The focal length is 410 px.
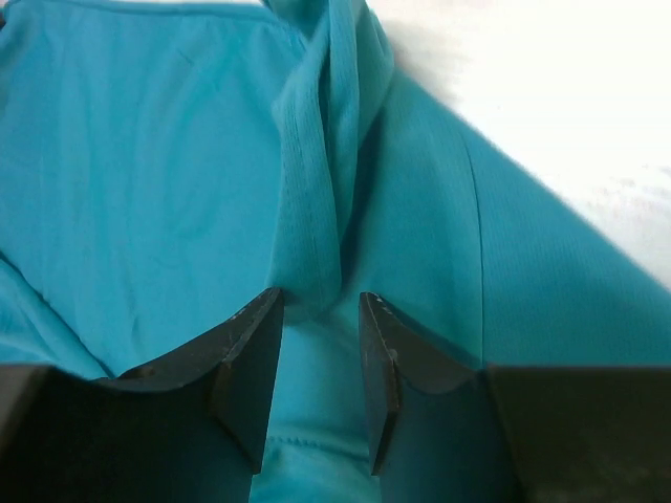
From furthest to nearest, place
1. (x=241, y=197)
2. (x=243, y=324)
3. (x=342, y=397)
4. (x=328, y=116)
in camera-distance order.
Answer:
(x=241, y=197) > (x=342, y=397) > (x=328, y=116) > (x=243, y=324)

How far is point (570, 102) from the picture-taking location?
4.79 inches

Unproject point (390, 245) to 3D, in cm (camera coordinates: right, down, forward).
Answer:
(2.0, -0.4, 14.7)

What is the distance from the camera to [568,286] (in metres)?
0.120

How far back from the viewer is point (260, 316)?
116 millimetres

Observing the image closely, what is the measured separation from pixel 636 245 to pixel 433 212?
58 mm

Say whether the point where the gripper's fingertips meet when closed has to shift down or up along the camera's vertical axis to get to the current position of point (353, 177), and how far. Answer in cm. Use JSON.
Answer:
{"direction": "up", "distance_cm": 4.4}

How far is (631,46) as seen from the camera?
11.3cm

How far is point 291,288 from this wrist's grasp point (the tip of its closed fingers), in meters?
0.011

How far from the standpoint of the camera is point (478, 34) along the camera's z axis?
0.450 ft

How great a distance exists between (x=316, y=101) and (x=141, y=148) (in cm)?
15.7

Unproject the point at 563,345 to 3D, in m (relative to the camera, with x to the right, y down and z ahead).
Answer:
(0.067, 0.026, 0.121)

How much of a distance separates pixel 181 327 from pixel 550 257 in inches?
7.15

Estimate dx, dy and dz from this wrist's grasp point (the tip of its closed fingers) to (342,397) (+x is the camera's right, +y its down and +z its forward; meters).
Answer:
(0.009, 0.038, 0.012)

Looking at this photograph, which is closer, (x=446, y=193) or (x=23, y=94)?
(x=446, y=193)

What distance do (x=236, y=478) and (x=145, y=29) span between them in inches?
9.85

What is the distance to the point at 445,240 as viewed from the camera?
0.452 feet

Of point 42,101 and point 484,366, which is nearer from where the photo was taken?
point 484,366

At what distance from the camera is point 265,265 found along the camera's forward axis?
0.608 ft

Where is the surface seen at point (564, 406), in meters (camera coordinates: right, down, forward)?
(0.018, 0.012, 0.033)

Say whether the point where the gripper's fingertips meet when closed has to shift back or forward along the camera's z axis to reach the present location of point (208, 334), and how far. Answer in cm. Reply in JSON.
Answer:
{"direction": "back", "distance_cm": 4.7}

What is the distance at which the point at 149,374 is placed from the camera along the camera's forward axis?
7.5 centimetres

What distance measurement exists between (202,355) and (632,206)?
11.9 cm

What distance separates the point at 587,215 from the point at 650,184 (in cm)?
1.7

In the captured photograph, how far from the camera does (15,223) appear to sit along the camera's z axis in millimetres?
332

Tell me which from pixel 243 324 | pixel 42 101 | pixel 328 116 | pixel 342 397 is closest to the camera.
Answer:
pixel 243 324

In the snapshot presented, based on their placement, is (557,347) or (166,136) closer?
(557,347)
